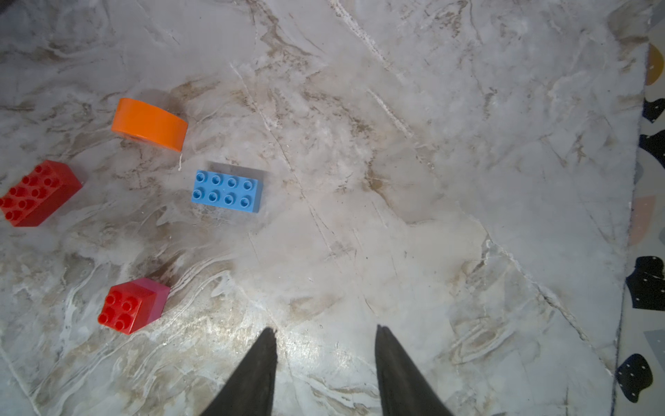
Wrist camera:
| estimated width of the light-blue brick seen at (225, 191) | 3 cm |
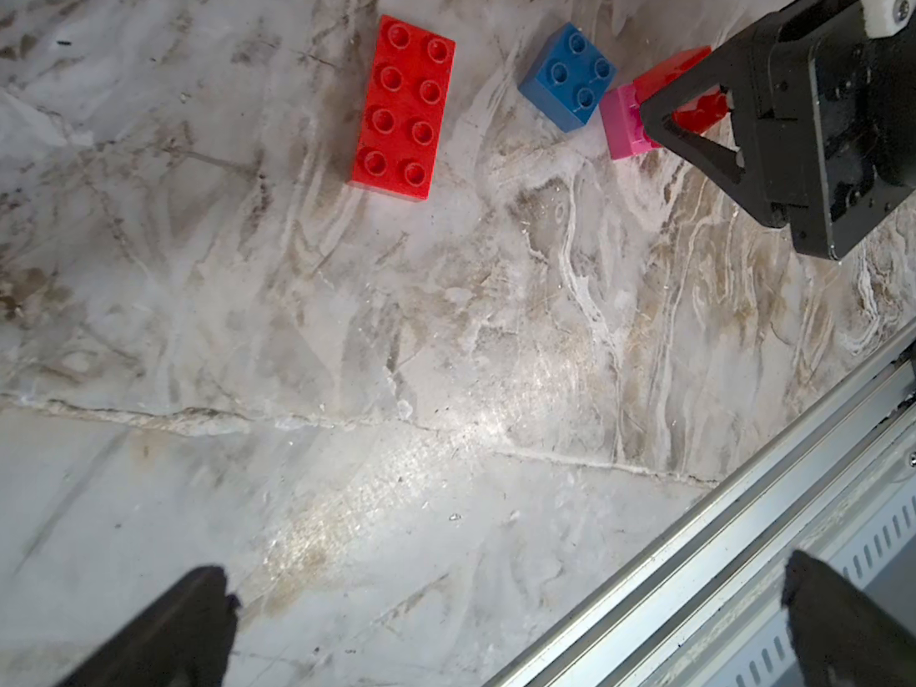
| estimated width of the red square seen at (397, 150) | 3 cm |
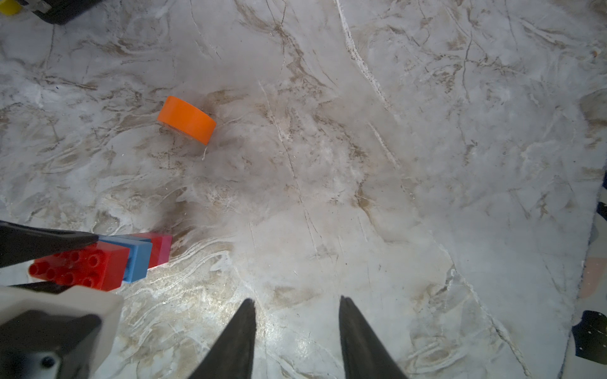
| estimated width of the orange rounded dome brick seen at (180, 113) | 3 cm |
